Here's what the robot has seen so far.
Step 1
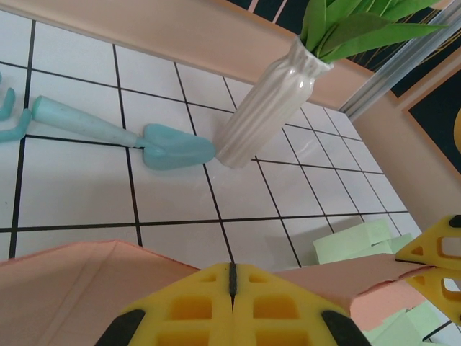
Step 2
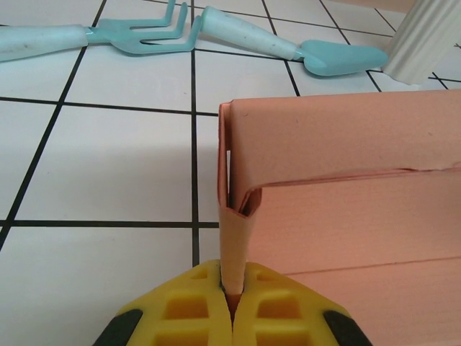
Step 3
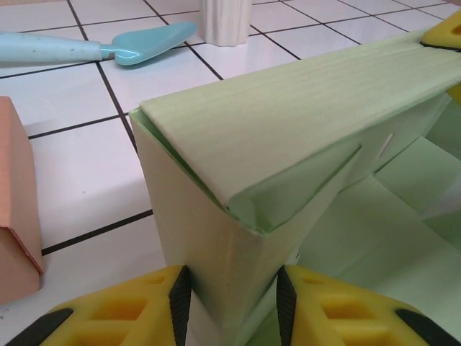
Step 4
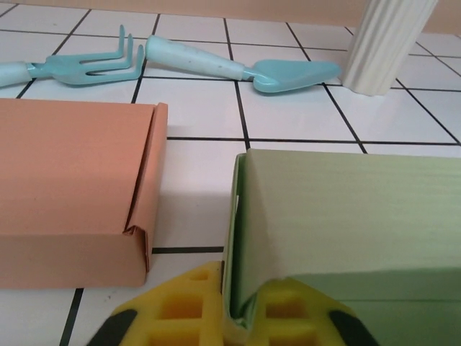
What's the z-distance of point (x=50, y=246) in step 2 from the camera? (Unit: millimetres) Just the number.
147
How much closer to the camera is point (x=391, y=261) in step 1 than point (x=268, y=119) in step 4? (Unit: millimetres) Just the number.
103
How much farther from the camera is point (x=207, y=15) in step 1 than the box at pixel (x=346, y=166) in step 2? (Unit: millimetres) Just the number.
410
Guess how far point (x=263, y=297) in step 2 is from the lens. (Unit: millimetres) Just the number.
70
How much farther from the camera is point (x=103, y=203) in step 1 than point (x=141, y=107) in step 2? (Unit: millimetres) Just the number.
55
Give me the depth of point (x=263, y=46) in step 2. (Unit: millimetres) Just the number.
294
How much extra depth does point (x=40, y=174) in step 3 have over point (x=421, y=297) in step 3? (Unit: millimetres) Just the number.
40
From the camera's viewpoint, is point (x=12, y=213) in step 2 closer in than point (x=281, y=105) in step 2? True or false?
False.
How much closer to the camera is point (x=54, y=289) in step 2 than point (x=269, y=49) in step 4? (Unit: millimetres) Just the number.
237
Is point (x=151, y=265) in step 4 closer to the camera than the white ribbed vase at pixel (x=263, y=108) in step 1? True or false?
True.
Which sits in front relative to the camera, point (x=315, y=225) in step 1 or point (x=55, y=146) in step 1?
point (x=55, y=146) in step 1
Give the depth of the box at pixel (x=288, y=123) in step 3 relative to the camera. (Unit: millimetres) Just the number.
60
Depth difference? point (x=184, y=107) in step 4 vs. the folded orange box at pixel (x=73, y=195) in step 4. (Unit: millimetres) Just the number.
132
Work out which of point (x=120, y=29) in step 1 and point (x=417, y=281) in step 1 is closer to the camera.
point (x=417, y=281) in step 1
